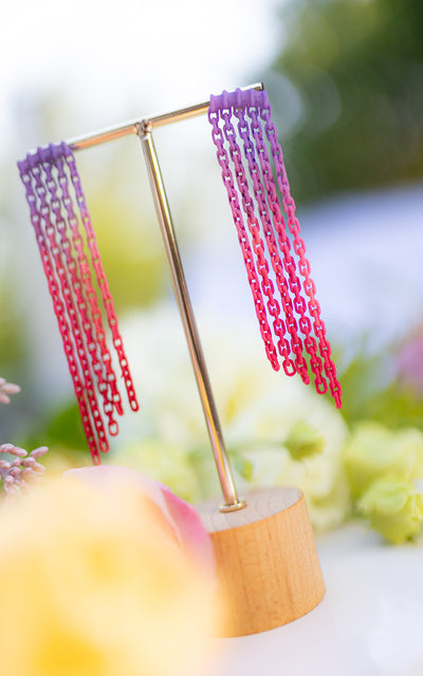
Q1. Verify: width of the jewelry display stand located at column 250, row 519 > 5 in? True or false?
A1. false

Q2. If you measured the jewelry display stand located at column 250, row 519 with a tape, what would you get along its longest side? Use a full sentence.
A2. The object referred to as the jewelry display stand located at column 250, row 519 is roughly 5.2 in long.

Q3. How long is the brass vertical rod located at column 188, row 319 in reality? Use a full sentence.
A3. The span of the brass vertical rod located at column 188, row 319 along its longest direction is 4.1 in.

